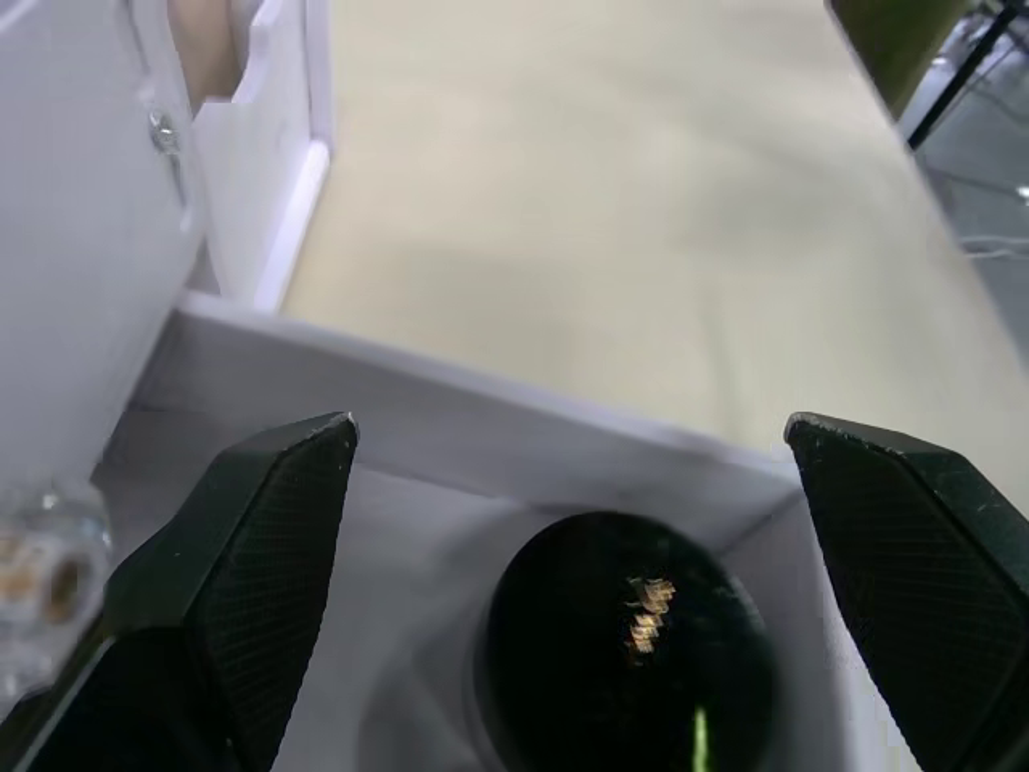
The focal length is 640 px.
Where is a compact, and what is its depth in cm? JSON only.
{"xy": [619, 660], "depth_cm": 9.5}
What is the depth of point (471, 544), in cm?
14.0
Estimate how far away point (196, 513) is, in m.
0.06
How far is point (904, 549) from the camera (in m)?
0.07
